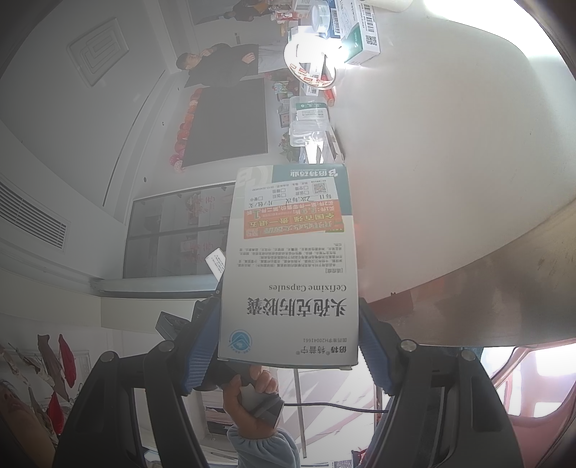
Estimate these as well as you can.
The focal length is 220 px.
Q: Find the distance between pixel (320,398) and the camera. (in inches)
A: Pixel (320,398) sits about 51 in away.
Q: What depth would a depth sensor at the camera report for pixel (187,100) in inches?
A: The depth is 111 in.
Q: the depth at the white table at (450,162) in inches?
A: It's about 4 in away.
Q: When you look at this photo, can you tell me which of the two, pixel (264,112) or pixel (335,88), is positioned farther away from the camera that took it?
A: Pixel (264,112) is the more distant one.
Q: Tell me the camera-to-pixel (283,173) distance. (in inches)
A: I'd say 5 in.
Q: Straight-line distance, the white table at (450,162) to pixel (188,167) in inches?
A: Roughly 106 in.
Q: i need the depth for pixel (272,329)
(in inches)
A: 4 in, roughly.
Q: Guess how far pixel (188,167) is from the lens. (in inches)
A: It's roughly 92 in from the lens.
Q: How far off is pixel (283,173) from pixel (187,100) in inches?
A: Estimated: 153 in.
